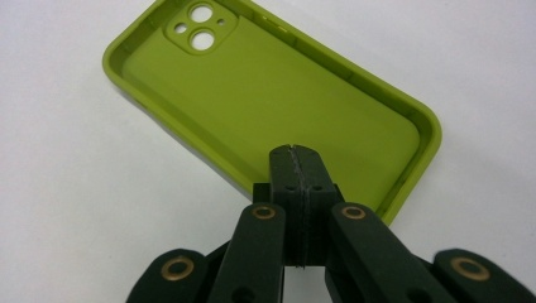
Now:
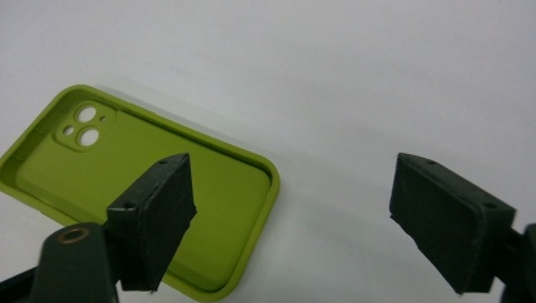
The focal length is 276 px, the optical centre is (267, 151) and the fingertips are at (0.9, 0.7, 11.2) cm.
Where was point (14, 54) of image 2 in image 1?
out of view
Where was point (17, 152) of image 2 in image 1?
[126, 40]
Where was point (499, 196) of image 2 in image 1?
out of view
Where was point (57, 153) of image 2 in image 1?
[168, 51]
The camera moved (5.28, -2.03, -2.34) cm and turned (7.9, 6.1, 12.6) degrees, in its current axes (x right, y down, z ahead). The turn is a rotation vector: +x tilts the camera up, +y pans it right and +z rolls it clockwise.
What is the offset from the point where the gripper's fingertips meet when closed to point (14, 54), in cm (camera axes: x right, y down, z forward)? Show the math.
Match in image 1: out of view, so can't triangulate
Depth by eye: about 20.5 cm
Right of the camera = (x - centre x) * depth / focal length = (14 - 267) * 20.5 / 276 = -18.8 cm
Down from the camera = (y - centre y) * depth / focal length = (54 - 151) * 20.5 / 276 = -7.2 cm
From the fingertips = (right, down, depth) - fingertips = (-18.8, -7.2, 20.5) - (0.9, 0.7, 11.2) = (-19.7, -7.9, 9.3) cm
Between the fingers? no
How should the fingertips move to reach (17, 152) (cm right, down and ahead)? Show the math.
Match in image 1: (126, 40)
Lens distortion: small
Corrected for the turn = (126, 40) rotated by (-7.9, -6.1, -12.6) degrees = (75, 113)
Parallax in x = 75 - 17 = 58 px
Pixels from centre = 75 - 267 = -192 px
Depth = (focal length * move right - pixels from centre * move ahead) / parallax = (276 * 5.28 - (-192) * (-2.34)) / 58 = (1457.28 - 449.28) / 58 = 1008 / 58 = 17.4 cm
Right of the camera: about -16.0 cm
Down from the camera: about 0.1 cm
From the fingertips = (right, down, depth) - fingertips = (-16.0, 0.1, 17.4) - (0.9, 0.7, 11.2) = (-16.9, -0.6, 6.2) cm
Between the fingers? no
